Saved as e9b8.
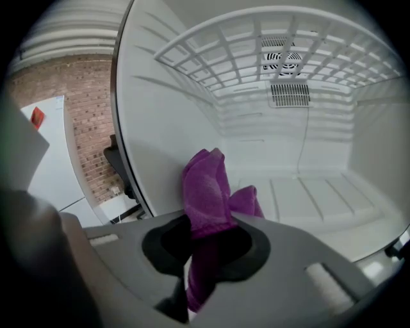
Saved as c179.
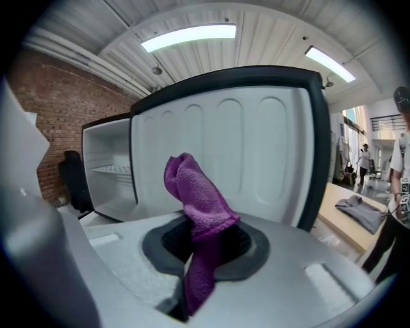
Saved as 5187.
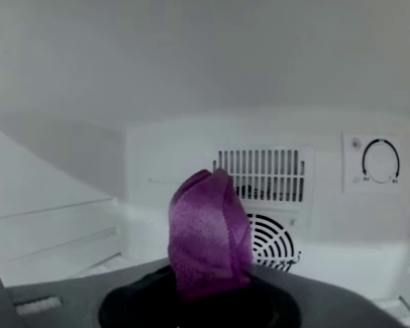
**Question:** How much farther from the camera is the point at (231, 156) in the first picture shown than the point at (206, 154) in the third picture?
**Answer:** 95mm

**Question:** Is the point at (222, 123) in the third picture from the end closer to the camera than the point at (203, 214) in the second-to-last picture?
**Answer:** no

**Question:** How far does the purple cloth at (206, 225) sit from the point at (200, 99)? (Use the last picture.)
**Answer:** 98mm

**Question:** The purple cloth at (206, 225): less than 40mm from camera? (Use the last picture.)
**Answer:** no

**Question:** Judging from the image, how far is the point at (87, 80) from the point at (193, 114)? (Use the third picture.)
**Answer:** 93mm

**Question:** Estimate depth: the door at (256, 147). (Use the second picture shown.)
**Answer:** 105mm

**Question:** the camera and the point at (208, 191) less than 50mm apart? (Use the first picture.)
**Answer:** no

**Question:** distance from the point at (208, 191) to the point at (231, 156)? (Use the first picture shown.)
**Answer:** 167mm

